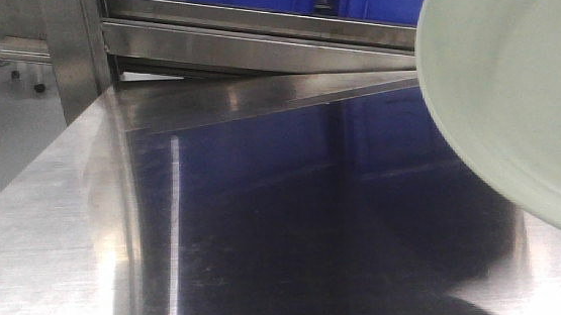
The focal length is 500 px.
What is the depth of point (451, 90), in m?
0.261
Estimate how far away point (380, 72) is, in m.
0.653
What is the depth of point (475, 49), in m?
0.277
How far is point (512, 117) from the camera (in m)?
0.252
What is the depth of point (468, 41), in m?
0.279
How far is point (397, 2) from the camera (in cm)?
70.4
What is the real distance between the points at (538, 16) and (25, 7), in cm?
61.8
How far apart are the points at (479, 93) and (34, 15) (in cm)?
60.2
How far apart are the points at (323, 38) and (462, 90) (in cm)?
43.6
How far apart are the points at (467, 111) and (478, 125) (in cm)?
1.0
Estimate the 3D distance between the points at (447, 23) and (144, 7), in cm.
48.8
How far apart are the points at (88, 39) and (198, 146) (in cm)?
24.8
